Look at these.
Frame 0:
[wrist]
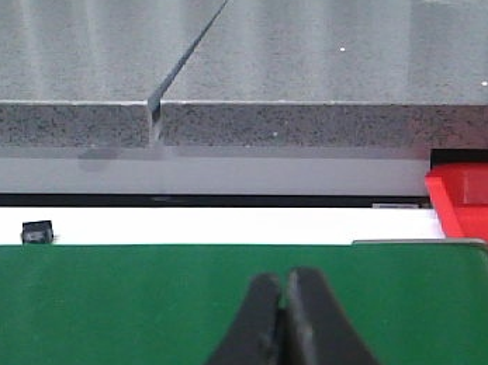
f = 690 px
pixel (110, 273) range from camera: 37.1cm
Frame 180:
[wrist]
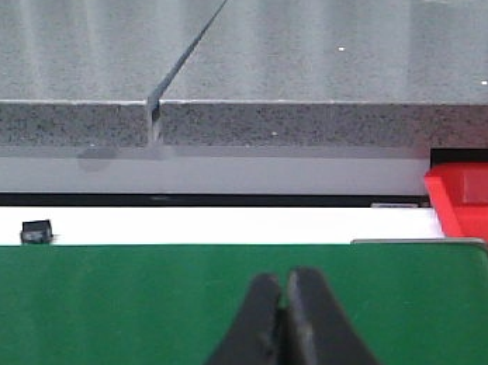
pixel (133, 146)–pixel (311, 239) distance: 15.8cm
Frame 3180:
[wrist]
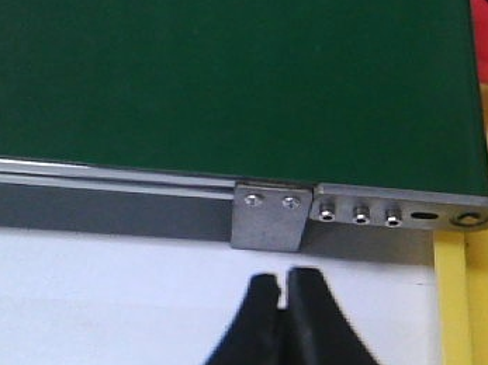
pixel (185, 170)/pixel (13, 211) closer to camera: pixel (185, 170)
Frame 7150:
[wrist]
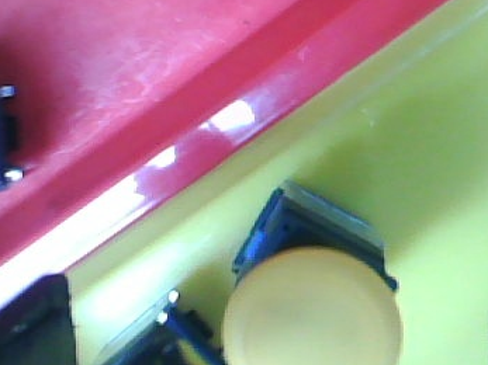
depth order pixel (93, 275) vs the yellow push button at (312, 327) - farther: pixel (93, 275)
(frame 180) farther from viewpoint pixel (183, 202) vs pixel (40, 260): pixel (183, 202)
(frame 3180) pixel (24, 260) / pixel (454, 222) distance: 19.9cm
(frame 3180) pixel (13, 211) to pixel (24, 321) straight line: 5.2cm
